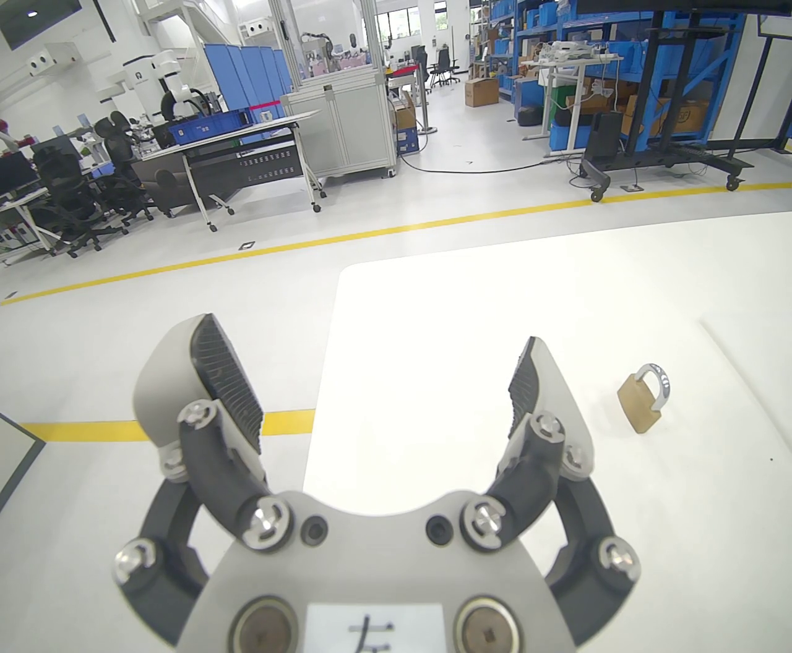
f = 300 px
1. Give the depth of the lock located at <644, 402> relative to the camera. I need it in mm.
The depth is 248mm.
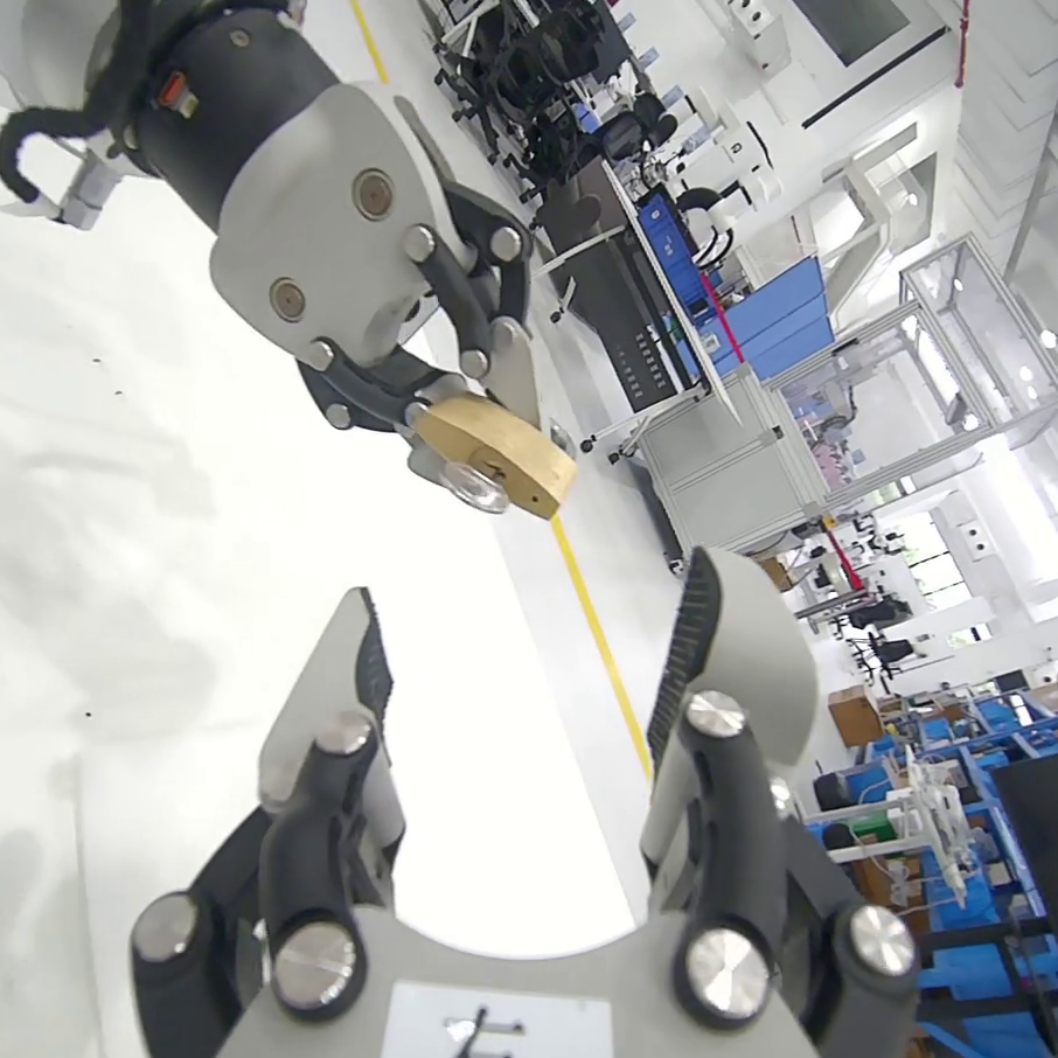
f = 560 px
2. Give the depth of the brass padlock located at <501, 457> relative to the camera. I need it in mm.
The depth is 166mm.
